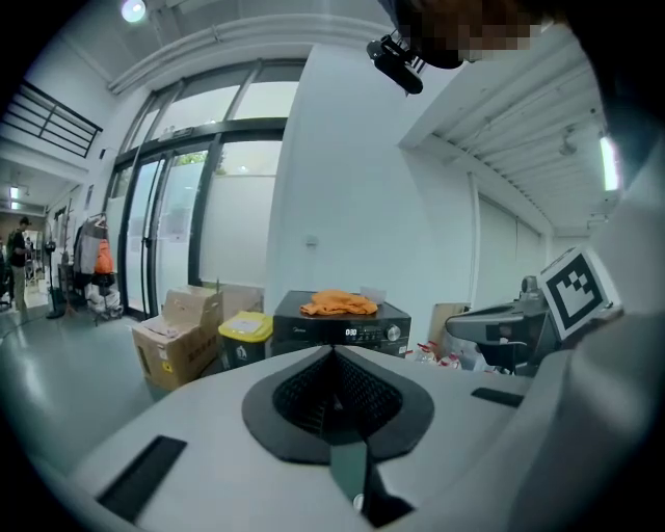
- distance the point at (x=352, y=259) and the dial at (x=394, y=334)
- The vector from the point at (x=352, y=259) to the dial at (x=394, y=334) has a length of 0.84 m.
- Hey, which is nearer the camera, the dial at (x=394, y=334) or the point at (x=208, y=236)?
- From the camera's viewpoint, the closer of the dial at (x=394, y=334) and the point at (x=208, y=236) is the dial at (x=394, y=334).
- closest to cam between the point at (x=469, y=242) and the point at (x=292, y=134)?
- Checking the point at (x=469, y=242) against the point at (x=292, y=134), the one with less depth is the point at (x=292, y=134).
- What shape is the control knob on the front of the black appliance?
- Round
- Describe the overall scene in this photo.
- A fisheye view shows a bright indoor room with white walls, tall dark-framed glass doors and a grey floor. Along the wall are a cardboard box, a bin with a yellow lid and a black appliance with an orange cloth on top. The pale body and dark jaws of a gripper fill the foreground, and a person stands far off on the left.
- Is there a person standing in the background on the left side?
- Yes, a person is standing at the far left.
